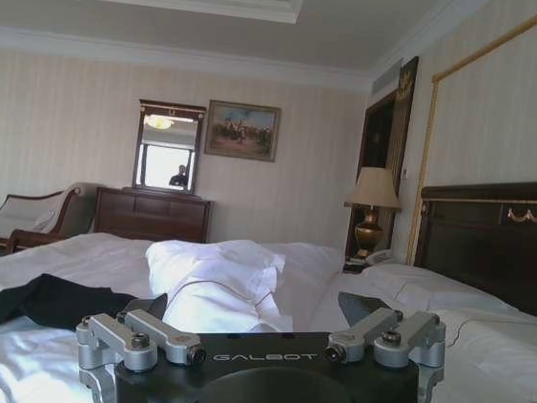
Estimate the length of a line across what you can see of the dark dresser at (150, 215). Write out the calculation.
Actual span ~ 112.8 cm
Edge pixels: (96, 209), (208, 222)
Span in the image = sqrt((208 - 96)**2 + (222 - 209)**2) = 113 px
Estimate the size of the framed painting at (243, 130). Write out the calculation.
Actual span ~ 77.6 cm
Edge pixels: (207, 126), (277, 135)
Span in the image = sqrt((277 - 207)**2 + (135 - 126)**2) = 71 px
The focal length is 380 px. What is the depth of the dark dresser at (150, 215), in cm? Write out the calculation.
Distance from the camera = focal length * actual span / span in the image = 380 * 112.8 / 113 = 379.3 cm
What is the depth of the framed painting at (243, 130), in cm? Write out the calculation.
Distance from the camera = focal length * actual span / span in the image = 380 * 77.6 / 71 = 415.3 cm
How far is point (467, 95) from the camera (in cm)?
218.9
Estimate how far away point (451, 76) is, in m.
2.401
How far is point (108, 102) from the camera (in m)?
4.149
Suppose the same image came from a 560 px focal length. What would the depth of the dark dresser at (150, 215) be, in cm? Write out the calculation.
Distance from the camera = focal length * actual span / span in the image = 560 * 112.8 / 113 = 559.0 cm
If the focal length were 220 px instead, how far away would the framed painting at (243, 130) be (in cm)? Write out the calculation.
Distance from the camera = focal length * actual span / span in the image = 220 * 77.6 / 71 = 240.5 cm
